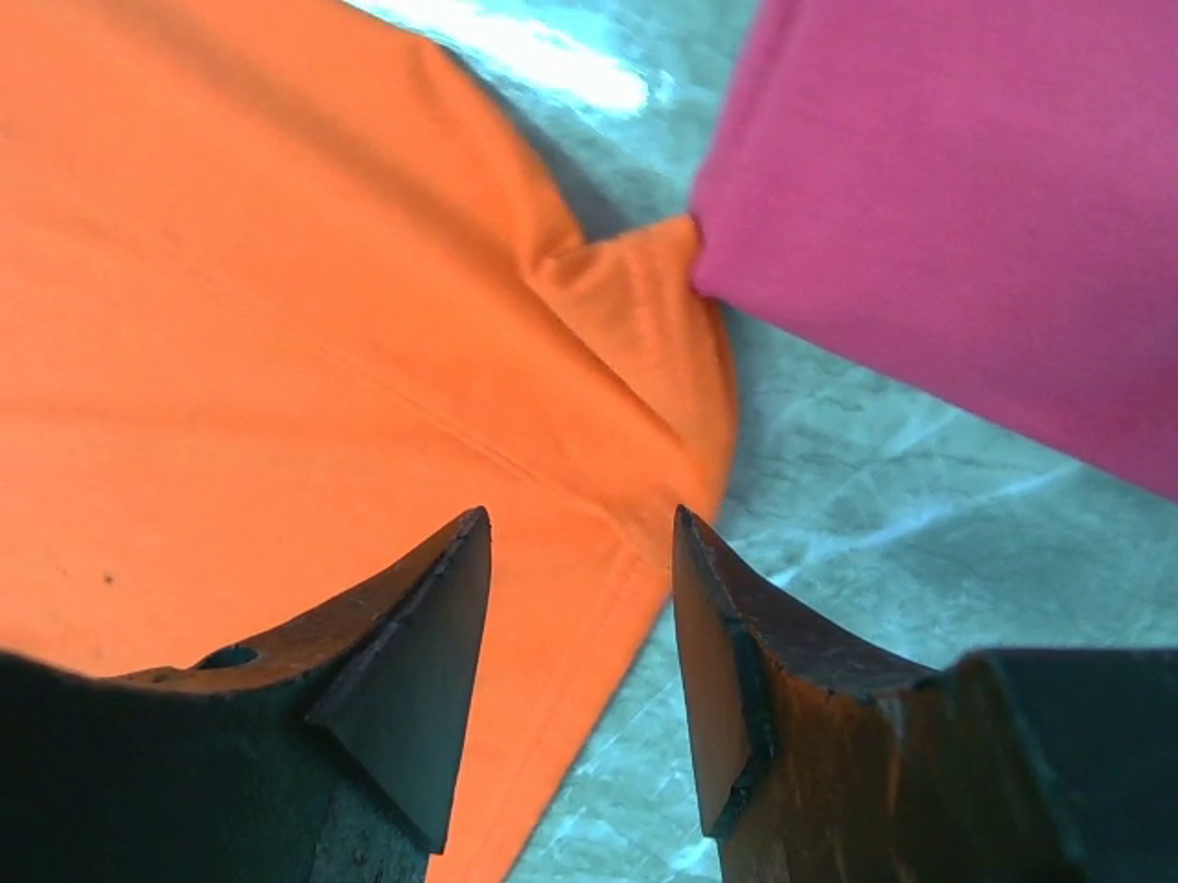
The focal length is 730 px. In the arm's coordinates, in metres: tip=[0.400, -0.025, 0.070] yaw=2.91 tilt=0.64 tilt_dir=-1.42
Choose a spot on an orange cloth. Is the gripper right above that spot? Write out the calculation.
Orange cloth: pixel (313, 321)
Going straight down, the gripper lands at: (638, 451)
Error right in the image ≈ -0.103 m
Error up in the image ≈ 0.032 m
Image right, in the arm's axes = (cos(yaw), sin(yaw)) = (cos(2.91), sin(2.91)) = (-0.973, 0.230)
Image up, in the arm's axes = (-sin(yaw), cos(yaw)) = (-0.230, -0.973)
Move = error right × image right + error up × image up = -0.103 × (-0.973, 0.230) + 0.032 × (-0.230, -0.973) = (0.093, -0.055) m
Target = tip + move = (0.400, -0.025) + (0.093, -0.055) = (0.493, -0.080) m
Distance to move = √(0.093² + (-0.055)²) = 0.108 m
Lined up (within 0.02 m)? 0.108 ≥ 0.02, so no
